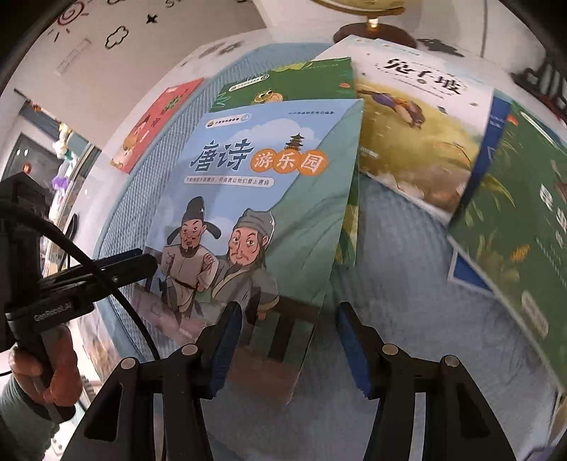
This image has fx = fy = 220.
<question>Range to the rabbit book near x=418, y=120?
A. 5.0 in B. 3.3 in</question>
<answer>A</answer>
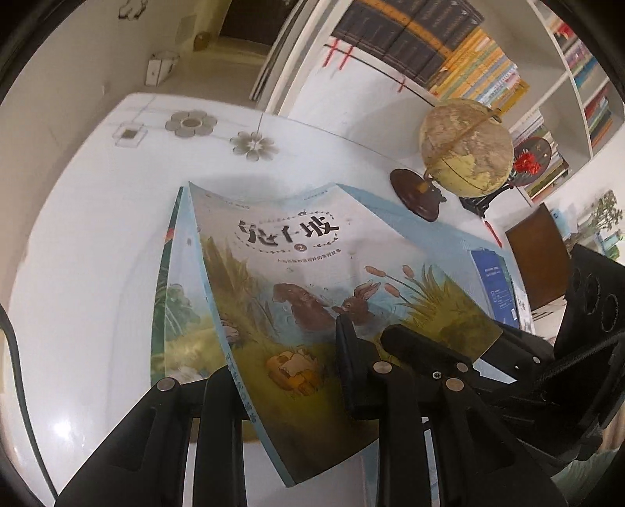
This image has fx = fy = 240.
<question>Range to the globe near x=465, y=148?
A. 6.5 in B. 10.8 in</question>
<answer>B</answer>
